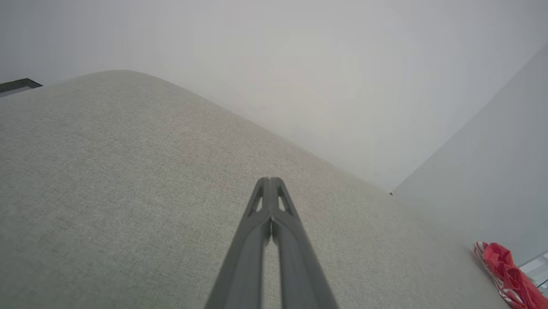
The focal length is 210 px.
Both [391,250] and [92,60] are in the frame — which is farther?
[92,60]

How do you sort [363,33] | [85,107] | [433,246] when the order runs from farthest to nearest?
[363,33], [433,246], [85,107]

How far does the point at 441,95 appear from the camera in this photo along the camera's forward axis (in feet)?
1.93

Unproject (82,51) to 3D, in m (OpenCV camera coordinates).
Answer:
(-0.616, -0.316, 0.657)

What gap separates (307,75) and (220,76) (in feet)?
0.87

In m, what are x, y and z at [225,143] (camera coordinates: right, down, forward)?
(-0.073, -0.007, 0.329)

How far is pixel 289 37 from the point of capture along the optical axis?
57.3 cm

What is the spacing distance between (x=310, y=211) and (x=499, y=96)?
0.70 metres

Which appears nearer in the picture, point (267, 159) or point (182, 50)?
point (267, 159)

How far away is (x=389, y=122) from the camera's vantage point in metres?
0.66

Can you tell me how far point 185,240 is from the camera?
19.1 cm

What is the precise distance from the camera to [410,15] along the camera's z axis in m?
0.50

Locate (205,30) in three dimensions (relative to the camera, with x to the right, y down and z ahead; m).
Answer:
(-0.190, -0.332, 0.588)

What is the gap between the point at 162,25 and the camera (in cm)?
59.3

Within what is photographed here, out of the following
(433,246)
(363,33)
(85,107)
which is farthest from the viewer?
(363,33)

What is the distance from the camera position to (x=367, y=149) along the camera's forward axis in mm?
714

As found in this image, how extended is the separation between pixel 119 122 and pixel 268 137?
237 millimetres

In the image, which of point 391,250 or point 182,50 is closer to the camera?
point 391,250

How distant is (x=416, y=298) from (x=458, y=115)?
59.6cm

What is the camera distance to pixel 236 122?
16.00 inches

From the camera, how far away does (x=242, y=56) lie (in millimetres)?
613

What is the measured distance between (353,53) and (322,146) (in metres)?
0.30

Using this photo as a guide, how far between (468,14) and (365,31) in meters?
0.23
